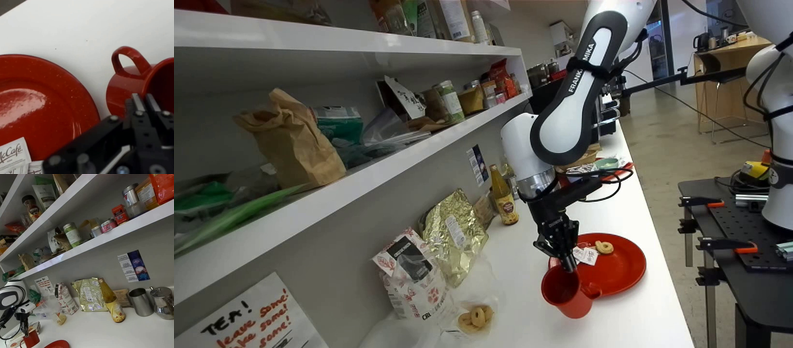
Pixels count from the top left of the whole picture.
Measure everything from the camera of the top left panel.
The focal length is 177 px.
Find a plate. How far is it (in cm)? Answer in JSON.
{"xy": [33, 103], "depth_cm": 28.3}
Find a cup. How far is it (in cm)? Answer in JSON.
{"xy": [123, 84], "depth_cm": 20.7}
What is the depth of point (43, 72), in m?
0.267
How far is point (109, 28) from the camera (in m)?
0.293
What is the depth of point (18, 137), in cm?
28.4
